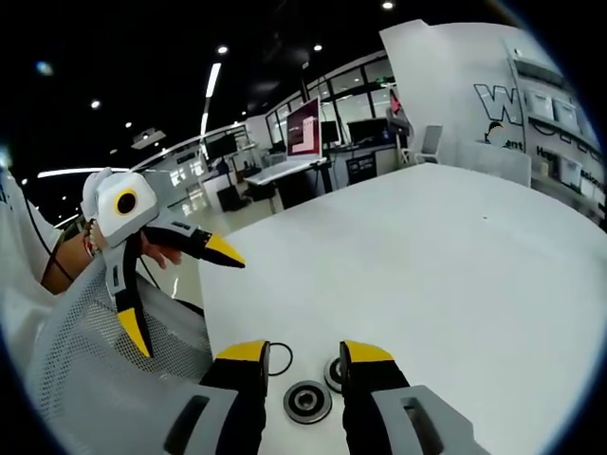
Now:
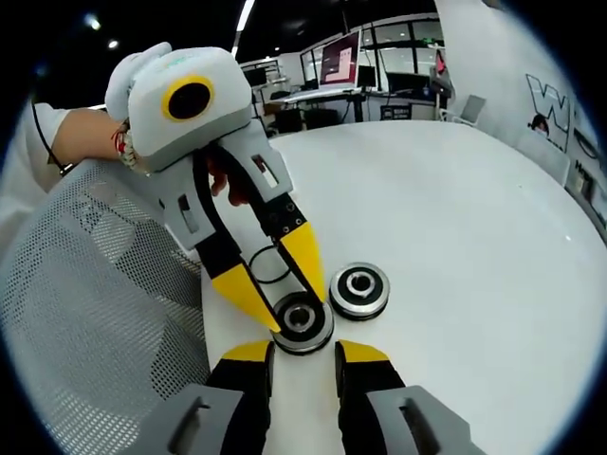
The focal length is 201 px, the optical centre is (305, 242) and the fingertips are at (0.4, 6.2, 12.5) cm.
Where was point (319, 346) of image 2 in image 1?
[323, 416]
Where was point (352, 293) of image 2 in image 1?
[340, 376]
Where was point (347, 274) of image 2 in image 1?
[335, 362]
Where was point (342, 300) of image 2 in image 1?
[334, 382]
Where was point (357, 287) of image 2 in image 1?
[343, 371]
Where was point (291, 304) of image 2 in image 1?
[298, 391]
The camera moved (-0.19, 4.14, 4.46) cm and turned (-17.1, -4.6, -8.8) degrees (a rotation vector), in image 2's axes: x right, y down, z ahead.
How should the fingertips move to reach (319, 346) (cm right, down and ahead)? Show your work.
Match in image 1: (323, 416)
Lens distortion: too large to triangulate
Estimated depth ≈ 11.7 cm
Right of the camera ≈ 0.9 cm
Down from the camera ≈ 6.7 cm
Offset = (right, down, depth) - fingertips = (0.9, 6.7, 11.7) - (0.4, 6.2, 12.5) = (0.5, 0.5, -0.8) cm
Between the fingers? yes
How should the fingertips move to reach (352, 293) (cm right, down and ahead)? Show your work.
Match in image 1: (340, 376)
Lens distortion: too large to triangulate
Estimated depth ≈ 13.1 cm
Right of the camera ≈ 3.2 cm
Down from the camera ≈ 3.5 cm
Offset = (right, down, depth) - fingertips = (3.2, 3.5, 13.1) - (0.4, 6.2, 12.5) = (2.8, -2.7, 0.6) cm
Between the fingers? no
